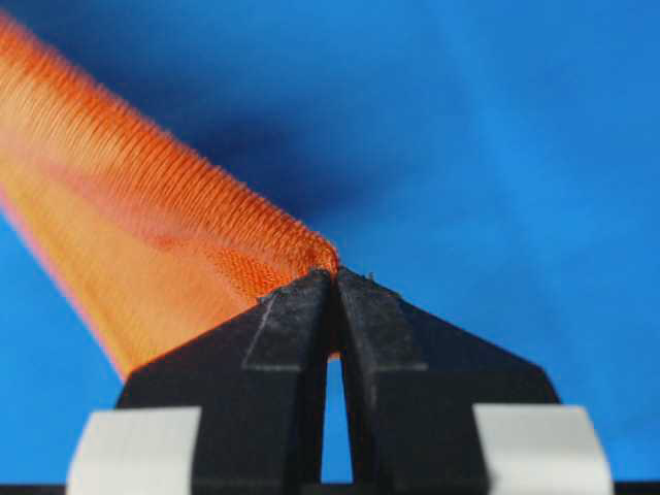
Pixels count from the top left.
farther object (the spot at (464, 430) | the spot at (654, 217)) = The spot at (654, 217).
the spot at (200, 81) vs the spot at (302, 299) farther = The spot at (200, 81).
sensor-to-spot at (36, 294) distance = 27.4 centimetres.
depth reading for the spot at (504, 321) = 28.8 centimetres.
